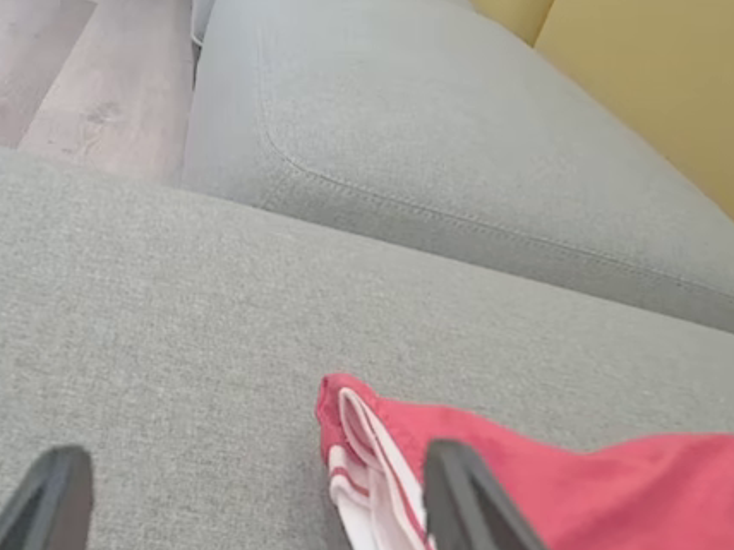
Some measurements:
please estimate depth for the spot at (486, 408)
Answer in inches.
Approximately 13.4 in
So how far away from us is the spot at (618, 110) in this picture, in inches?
Approximately 54.8 in
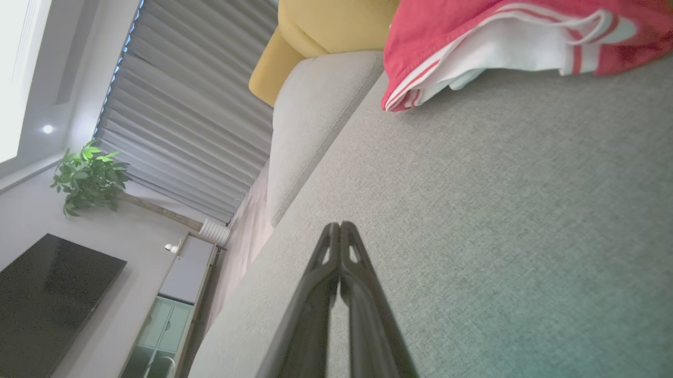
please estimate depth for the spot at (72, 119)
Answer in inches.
Approximately 118.5 in
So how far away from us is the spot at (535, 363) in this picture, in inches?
Approximately 4.3 in
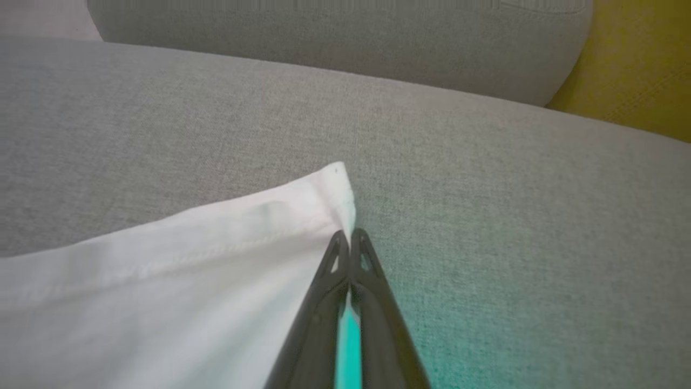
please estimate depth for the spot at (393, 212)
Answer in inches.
Approximately 4.5 in
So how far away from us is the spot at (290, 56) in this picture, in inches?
Approximately 10.7 in
